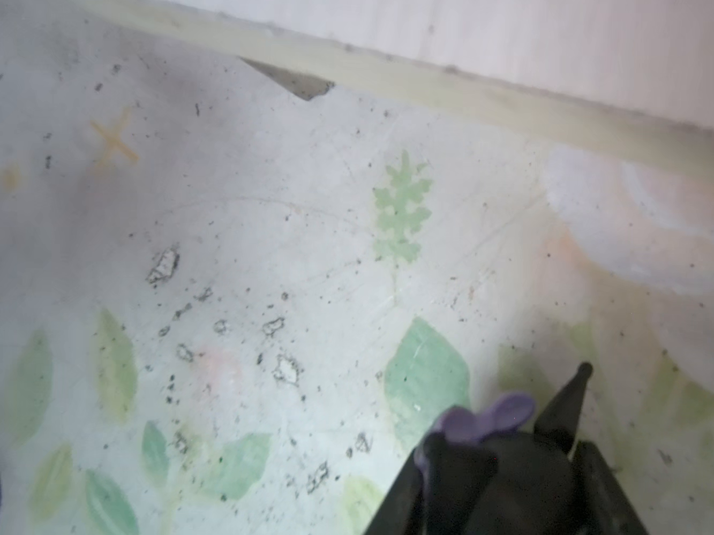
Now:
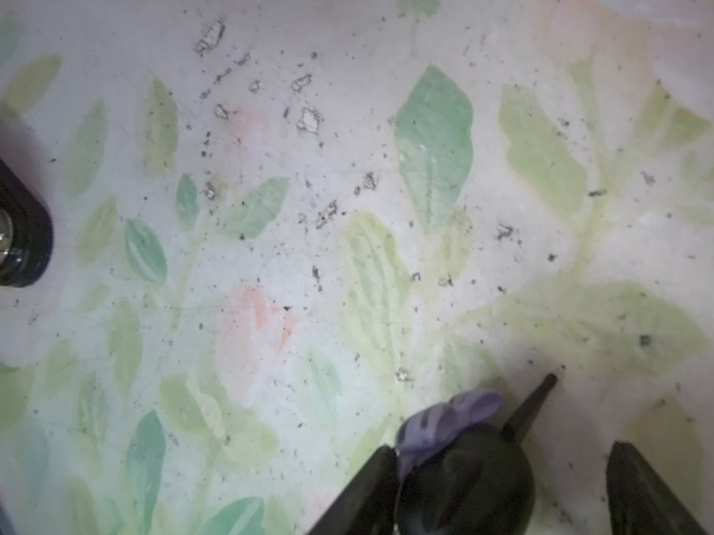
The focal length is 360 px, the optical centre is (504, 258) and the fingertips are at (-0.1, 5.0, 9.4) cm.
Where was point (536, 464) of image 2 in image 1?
out of view
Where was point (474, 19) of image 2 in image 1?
[459, 268]
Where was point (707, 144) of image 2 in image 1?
out of view
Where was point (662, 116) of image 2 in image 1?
[672, 390]
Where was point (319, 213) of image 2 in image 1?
[309, 476]
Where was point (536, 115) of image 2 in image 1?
[538, 381]
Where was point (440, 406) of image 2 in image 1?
out of view
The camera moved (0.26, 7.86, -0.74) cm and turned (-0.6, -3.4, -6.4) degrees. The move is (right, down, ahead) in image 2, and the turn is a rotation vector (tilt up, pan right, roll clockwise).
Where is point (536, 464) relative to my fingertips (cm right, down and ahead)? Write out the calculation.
In image 1: out of view, so can't triangulate
Depth ≈ 11.1 cm
Right of the camera ≈ 1.0 cm
Down from the camera ≈ 5.9 cm
From the fingertips = (right, down, depth) - fingertips = (1.0, 5.9, 11.1) - (-0.1, 5.0, 9.4) = (1.1, 0.9, 1.7) cm
If I closed now, would that point be between the fingertips? maybe
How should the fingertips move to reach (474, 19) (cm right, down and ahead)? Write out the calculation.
In image 1: (459, 268)
Lens distortion: small
With the camera's turn undone = (459, 268) rotated by (0.6, 3.4, 6.4) degrees = (480, 260)
Shift in y = 260 - 19 = 241 px
Pixels from centre = 260 - 258 = 2 px
Depth = (focal length · move down - pixels from centre · move ahead) / shift = (360 · 7.86 - 2 · (-0.74)) / 241 = (2829.6 - (-1.48)) / 241 = 2831.08 / 241 = 11.7 cm
Right of the camera ≈ -1.0 cm
Down from the camera ≈ -7.3 cm
From the fingertips = (right, down, depth) - fingertips = (-1.0, -7.3, 11.7) - (-0.1, 5.0, 9.4) = (-0.9, -12.3, 2.3) cm
If I closed now, would that point be between the fingertips? no
